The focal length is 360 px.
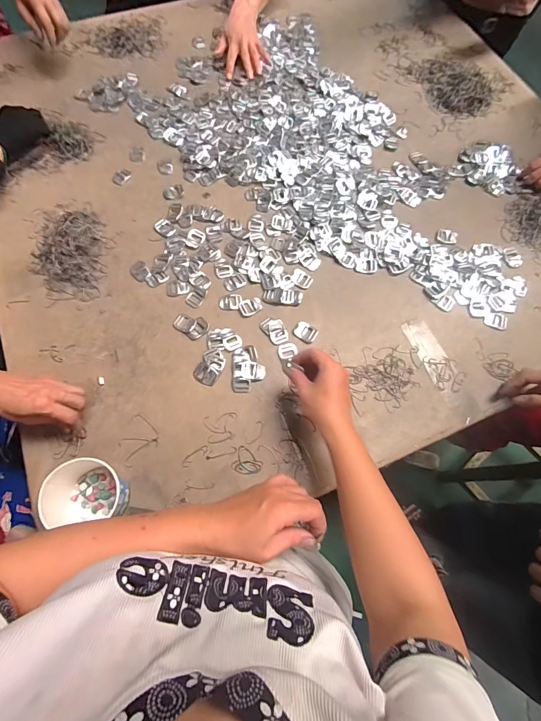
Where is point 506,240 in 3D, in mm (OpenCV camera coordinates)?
(453, -231, 683)

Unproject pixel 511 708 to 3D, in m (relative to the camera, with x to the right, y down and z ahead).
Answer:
(0.709, 1.024, 1.048)

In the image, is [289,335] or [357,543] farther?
[289,335]

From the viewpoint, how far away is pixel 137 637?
0.227 metres

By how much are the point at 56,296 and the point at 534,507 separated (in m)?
0.883

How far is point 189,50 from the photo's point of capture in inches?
33.14

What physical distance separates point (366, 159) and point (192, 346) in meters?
0.534

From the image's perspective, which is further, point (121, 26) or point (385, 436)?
point (121, 26)

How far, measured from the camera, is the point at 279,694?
0.672 ft

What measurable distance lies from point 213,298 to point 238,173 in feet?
0.922

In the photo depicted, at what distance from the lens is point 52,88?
80.8cm

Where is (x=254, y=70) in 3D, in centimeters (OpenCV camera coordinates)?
(-3.6, -64.9, 79.7)

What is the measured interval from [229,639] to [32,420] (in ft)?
1.238

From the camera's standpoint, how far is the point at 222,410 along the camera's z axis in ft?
1.805

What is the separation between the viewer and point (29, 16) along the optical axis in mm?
716

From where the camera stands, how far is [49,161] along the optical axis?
713mm

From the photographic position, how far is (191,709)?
19.6 centimetres

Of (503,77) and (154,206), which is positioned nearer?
(154,206)

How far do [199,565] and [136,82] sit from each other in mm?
972

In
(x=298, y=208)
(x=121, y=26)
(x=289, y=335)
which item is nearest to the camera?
(x=289, y=335)

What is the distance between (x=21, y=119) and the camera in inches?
27.23

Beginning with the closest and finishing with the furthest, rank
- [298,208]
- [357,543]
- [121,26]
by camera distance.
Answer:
[357,543], [298,208], [121,26]

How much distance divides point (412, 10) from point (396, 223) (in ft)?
2.290
